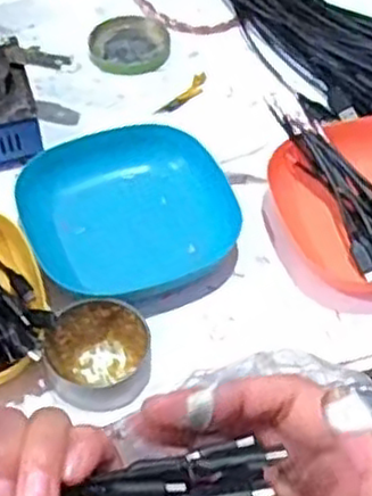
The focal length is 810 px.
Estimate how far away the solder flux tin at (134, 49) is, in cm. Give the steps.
Endpoints: (88, 45), (170, 45)
True size ~ 6.9 cm
Size in pixels = 170 - 88 = 82 px
Depth = focal length * true size / size in pixels = 810 * 6.9 / 82 = 68.2 cm
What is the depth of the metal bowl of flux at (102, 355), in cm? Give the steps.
Endpoints: (98, 298), (98, 412)
True size ~ 6.9 cm
Size in pixels = 412 - 298 = 114 px
Depth = focal length * true size / size in pixels = 810 * 6.9 / 114 = 49.0 cm
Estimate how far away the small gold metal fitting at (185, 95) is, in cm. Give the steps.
Endpoints: (160, 113), (204, 72)
True size ~ 4.8 cm
Size in pixels = sqrt((204 - 160)**2 + (113 - 72)**2) = 60 px
Depth = focal length * true size / size in pixels = 810 * 4.8 / 60 = 64.8 cm
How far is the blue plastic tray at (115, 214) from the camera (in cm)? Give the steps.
Endpoints: (17, 212), (241, 212)
True size ~ 15.3 cm
Size in pixels = 241 - 17 = 224 px
Depth = focal length * true size / size in pixels = 810 * 15.3 / 224 = 55.3 cm
